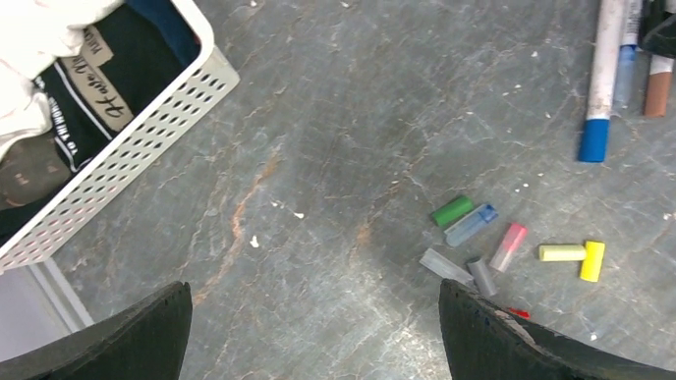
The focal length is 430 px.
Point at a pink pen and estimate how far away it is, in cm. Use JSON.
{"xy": [516, 233], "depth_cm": 32.9}
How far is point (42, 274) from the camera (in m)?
0.419
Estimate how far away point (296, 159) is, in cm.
36.6
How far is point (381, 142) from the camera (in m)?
0.352
